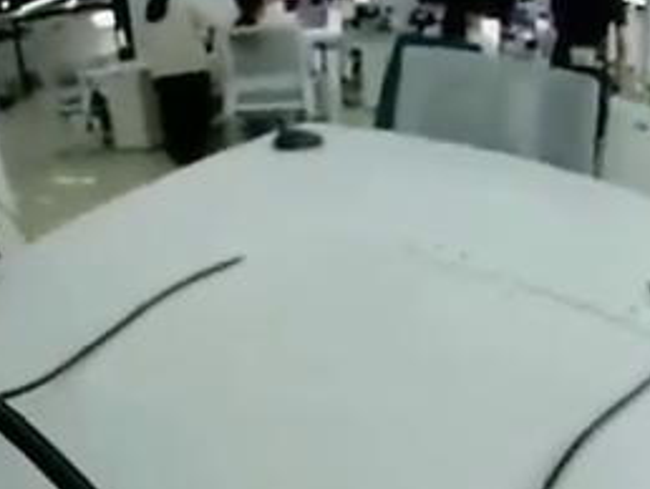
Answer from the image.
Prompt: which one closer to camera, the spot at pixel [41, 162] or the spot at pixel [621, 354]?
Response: The spot at pixel [621, 354]

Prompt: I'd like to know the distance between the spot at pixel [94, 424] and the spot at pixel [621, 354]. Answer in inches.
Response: Approximately 18.1 inches

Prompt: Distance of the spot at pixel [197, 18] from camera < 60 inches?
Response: No

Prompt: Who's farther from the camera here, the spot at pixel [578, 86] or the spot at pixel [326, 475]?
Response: The spot at pixel [578, 86]

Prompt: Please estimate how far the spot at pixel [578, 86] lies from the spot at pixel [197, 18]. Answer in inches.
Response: Approximately 109.2 inches

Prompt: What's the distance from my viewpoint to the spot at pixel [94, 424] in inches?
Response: Approximately 13.0 inches

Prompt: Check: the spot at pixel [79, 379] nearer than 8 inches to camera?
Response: No

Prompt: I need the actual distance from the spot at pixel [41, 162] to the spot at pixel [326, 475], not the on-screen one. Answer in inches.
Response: Approximately 179.8 inches

